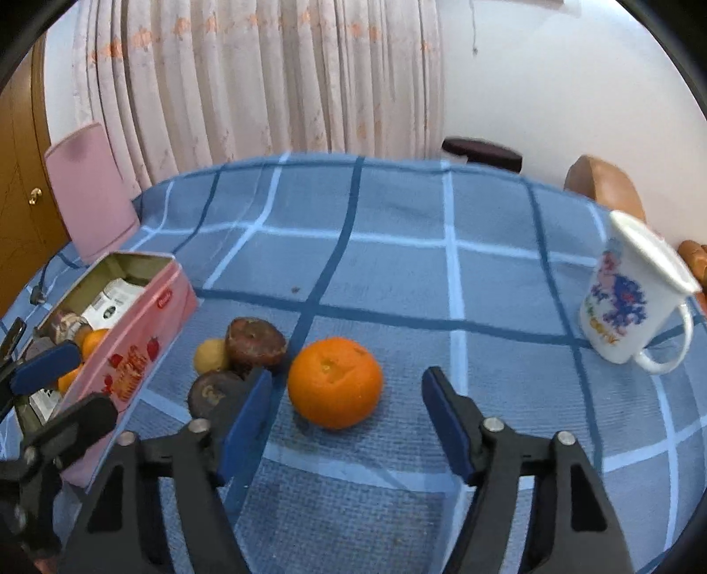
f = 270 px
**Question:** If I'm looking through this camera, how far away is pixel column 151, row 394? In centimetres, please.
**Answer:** 14.4 centimetres

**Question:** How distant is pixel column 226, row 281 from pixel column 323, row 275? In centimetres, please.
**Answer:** 8.6 centimetres

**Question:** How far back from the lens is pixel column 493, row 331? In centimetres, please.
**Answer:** 16.6 centimetres

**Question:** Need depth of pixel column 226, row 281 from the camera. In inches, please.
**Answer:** 8.7 inches

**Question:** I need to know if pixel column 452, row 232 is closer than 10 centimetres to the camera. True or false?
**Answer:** false

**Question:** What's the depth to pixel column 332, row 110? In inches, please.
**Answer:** 45.4 inches

